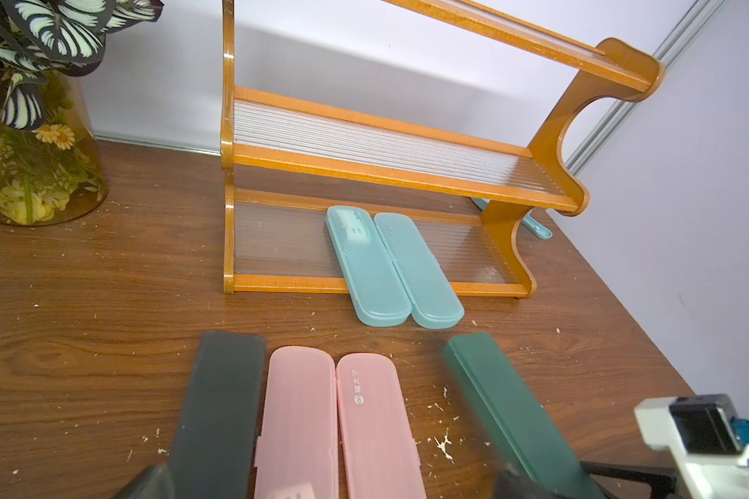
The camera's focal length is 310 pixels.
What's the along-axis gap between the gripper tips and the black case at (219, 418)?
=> 14 cm
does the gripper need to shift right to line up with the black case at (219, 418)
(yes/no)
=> No
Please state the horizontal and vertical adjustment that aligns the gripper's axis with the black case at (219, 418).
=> Left by 11 cm and down by 13 cm
